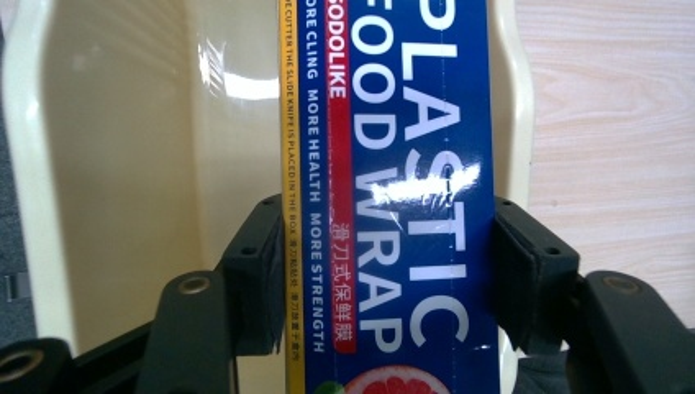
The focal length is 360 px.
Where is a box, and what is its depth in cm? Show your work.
Pixel: (384, 79)
Opposite edges: (284, 198), (492, 193)
Apparent span = √((492 − 284)² + (198 − 193)²) = 208 px
Real span ≈ 5.2 cm
Distance from the camera = focal length × real span ÷ apparent span = 360 × 5.2 ÷ 208 = 9.0 cm
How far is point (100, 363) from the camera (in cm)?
6.1
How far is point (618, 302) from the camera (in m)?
0.06
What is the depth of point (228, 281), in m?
0.07
